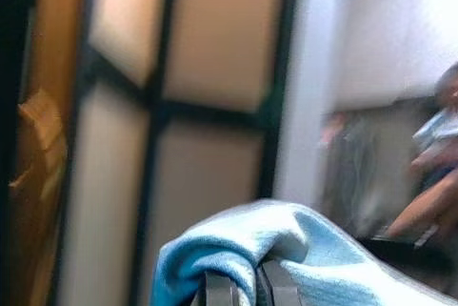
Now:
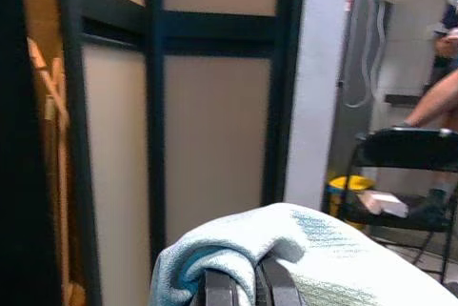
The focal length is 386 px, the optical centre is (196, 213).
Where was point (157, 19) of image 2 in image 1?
[156, 103]
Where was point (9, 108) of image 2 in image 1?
[7, 73]
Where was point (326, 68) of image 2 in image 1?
[305, 166]
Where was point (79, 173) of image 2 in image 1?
[62, 205]
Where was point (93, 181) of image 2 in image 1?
[74, 220]
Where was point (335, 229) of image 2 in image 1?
moved
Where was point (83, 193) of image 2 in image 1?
[62, 226]
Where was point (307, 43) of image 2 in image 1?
[287, 141]
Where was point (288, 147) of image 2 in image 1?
hidden
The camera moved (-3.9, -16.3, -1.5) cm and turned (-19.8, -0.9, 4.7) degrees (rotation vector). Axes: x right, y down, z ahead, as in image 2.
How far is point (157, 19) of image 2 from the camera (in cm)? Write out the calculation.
In image 1: (156, 103)
Lens distortion: small
Corrected for the turn = (156, 103) rotated by (19.8, 0.9, -4.7) degrees = (139, -59)
Disparity in y = -59 - 19 = -78 px
Pixels from centre = -59 - 213 = -272 px
Depth = (focal length · move down - pixels from centre · move ahead) / disparity = (386 · (-16.3) - (-272) · (-1.5)) / (-78) = (-6291.8 - 408) / (-78) = -6699.8 / (-78) = 85.9 cm
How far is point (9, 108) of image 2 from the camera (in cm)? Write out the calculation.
In image 1: (7, 73)
Lens distortion: small
Corrected for the turn = (7, 73) rotated by (19.8, 0.9, -4.7) degrees = (-44, -84)
Disparity in y = -84 - 108 = -192 px
Pixels from centre = -84 - 213 = -297 px
Depth = (focal length · move down - pixels from centre · move ahead) / disparity = (386 · (-16.3) - (-297) · (-1.5)) / (-192) = (-6291.8 - 445.5) / (-192) = -6737.3 / (-192) = 35.1 cm
